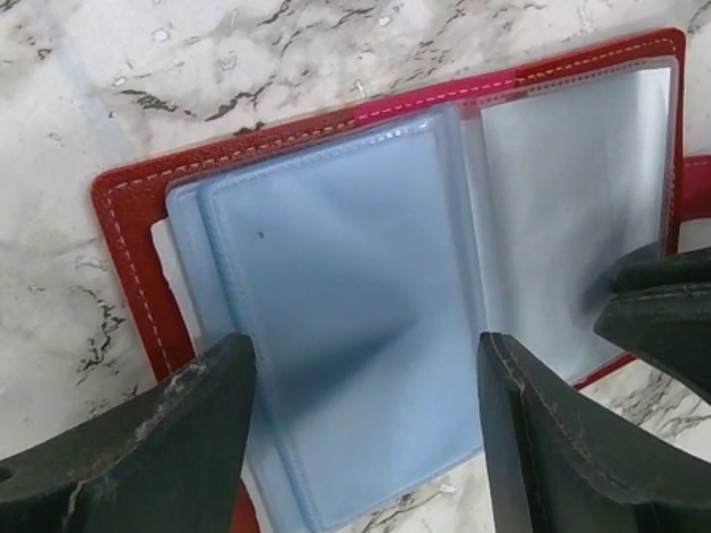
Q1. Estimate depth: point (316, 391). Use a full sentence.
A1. Along the camera's viewing axis, point (316, 391) is 161 mm out.

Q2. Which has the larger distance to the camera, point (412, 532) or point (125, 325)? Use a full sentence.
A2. Comparing point (125, 325) and point (412, 532), the more distant object is point (412, 532).

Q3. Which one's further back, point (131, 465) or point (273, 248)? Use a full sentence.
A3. For point (131, 465) versus point (273, 248), the deeper object is point (273, 248).

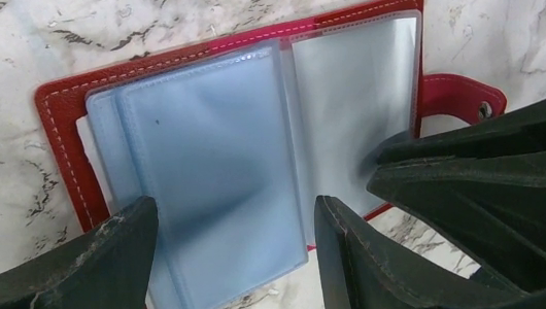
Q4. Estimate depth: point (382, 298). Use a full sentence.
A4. Along the camera's viewing axis, point (382, 298) is 75 mm out.

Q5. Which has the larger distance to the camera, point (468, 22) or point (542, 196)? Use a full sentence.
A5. Comparing point (542, 196) and point (468, 22), the more distant object is point (468, 22).

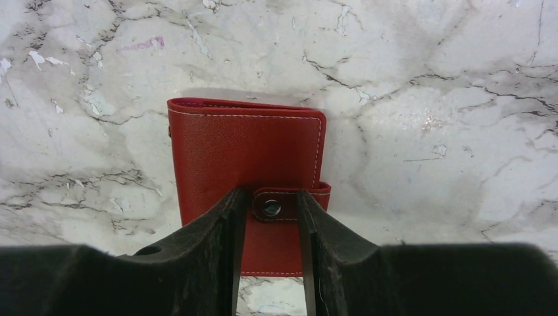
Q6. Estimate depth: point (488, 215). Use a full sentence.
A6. Along the camera's viewing axis, point (488, 215) is 155 mm out.

